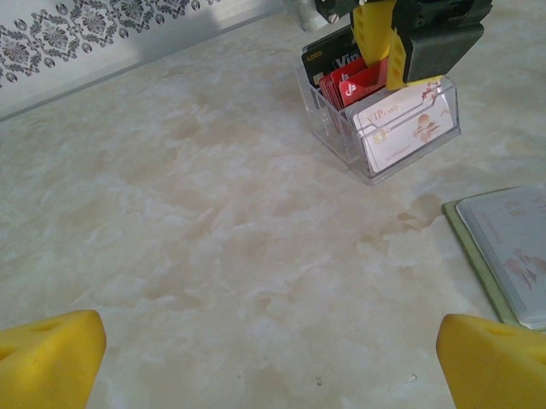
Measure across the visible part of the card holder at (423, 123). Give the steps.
Real span ~ 14.0 cm
Opposite edges: (309, 124), (458, 134)
Span in the image = sqrt((458 - 309)**2 + (134 - 124)**2) = 149 px
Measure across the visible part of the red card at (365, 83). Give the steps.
Real span ~ 2.2 cm
Opposite edges: (360, 71), (371, 94)
Span in the image = sqrt((371 - 360)**2 + (94 - 71)**2) = 25 px
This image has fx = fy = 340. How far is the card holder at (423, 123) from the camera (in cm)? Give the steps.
Depth = focal length * real span / span in the image = 340 * 14.0 / 149 = 31.9 cm
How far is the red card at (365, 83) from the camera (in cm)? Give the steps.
Depth = focal length * real span / span in the image = 340 * 2.2 / 25 = 29.9 cm
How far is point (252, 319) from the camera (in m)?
0.249
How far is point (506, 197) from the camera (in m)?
0.251
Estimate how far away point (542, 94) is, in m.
0.319
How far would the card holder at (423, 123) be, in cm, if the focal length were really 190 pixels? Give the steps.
Depth = focal length * real span / span in the image = 190 * 14.0 / 149 = 17.9 cm
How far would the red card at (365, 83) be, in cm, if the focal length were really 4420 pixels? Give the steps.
Depth = focal length * real span / span in the image = 4420 * 2.2 / 25 = 389.0 cm
